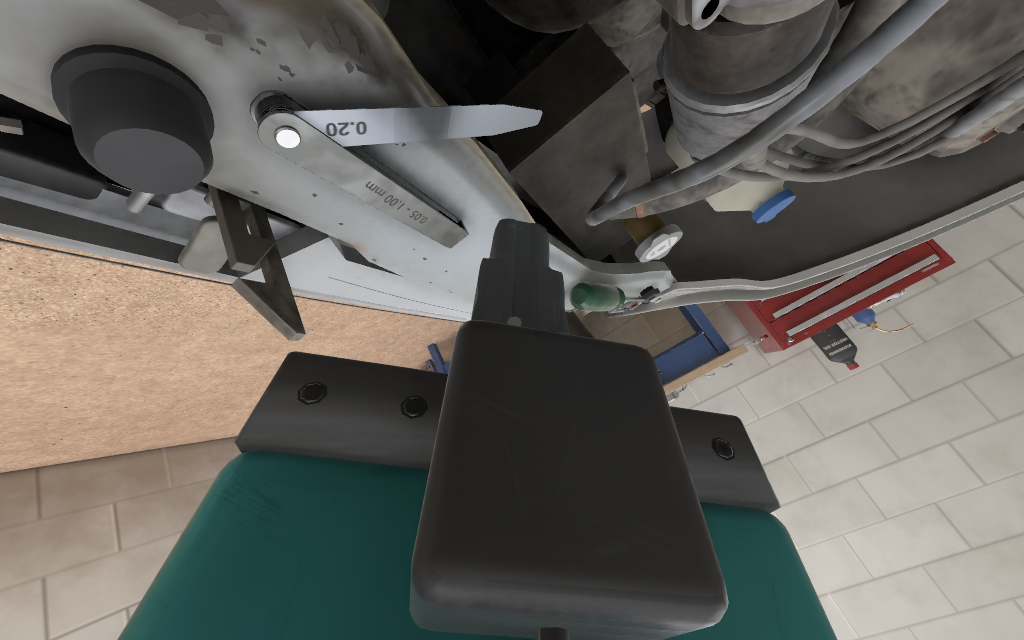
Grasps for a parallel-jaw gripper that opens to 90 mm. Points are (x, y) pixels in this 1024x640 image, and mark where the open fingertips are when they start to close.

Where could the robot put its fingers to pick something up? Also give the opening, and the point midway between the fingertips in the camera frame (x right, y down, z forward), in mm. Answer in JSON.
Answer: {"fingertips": [[354, 213], [528, 56]], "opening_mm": 90, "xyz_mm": [-30, -69, 145]}

